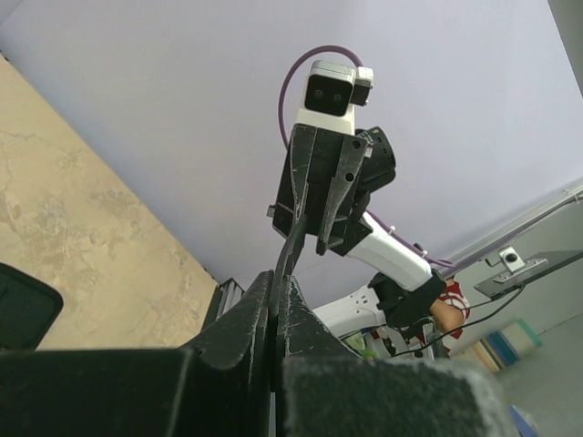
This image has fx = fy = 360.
the spot at pixel (191, 237) distance from viewpoint (centimeters) = 90
far object the spot at pixel (206, 250) vs the spot at pixel (444, 59) = spot at pixel (206, 250)
measured depth of the spot at pixel (282, 300) (centimeters) = 11
camera-to-spot at pixel (550, 316) distance (centimeters) = 266
farther target (the spot at pixel (520, 98), the spot at pixel (106, 339)) = spot at pixel (520, 98)
